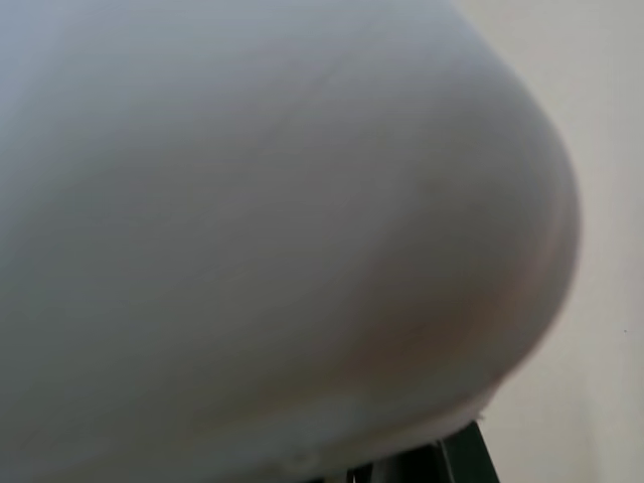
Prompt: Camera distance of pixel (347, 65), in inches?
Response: 4.6in, roughly.

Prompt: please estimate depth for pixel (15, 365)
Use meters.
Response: Roughly 0.096m.

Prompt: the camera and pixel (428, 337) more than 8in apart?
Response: no

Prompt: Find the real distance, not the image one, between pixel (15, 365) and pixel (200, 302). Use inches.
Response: Around 1.8in, point to point.

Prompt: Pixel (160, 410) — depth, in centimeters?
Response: 9.4cm.

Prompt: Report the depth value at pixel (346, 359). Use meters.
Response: Its depth is about 0.097m.

